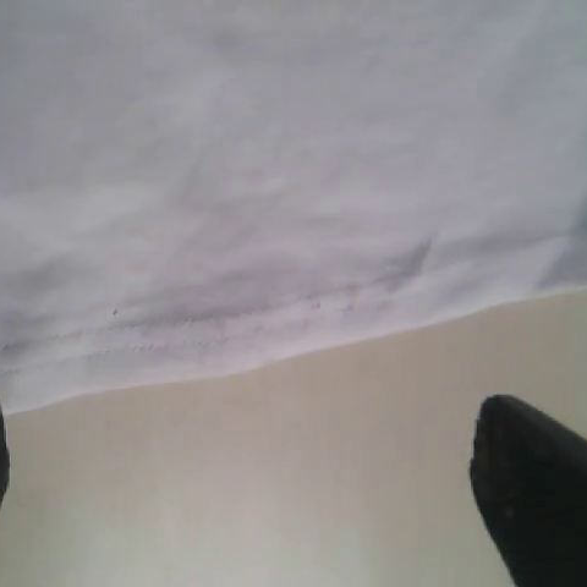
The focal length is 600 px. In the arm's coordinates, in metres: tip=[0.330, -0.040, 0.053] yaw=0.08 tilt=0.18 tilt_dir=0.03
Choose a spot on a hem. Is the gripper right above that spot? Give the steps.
Hem: at (157, 347)
Where the gripper would land: (193, 288)
Gap right in the image ~ -0.012 m
Gap up in the image ~ -0.019 m
Image right, in the arm's axes = (cos(yaw), sin(yaw)) = (cos(0.08), sin(0.08)) = (0.997, 0.080)
Image up, in the arm's axes = (-sin(yaw), cos(yaw)) = (-0.080, 0.997)
Move = gap right * image right + gap up * image up = -0.012 * (0.997, 0.080) + (-0.019) * (-0.080, 0.997) = (-0.010, -0.020) m
New position = tip + move = (0.330, -0.040) + (-0.010, -0.020) = (0.320, -0.060) m
Distance to move = sqrt((-0.010)**2 + (-0.020)**2) = 0.022 m
Lined up (within 0.02 m)? 0.022 >= 0.02, so no
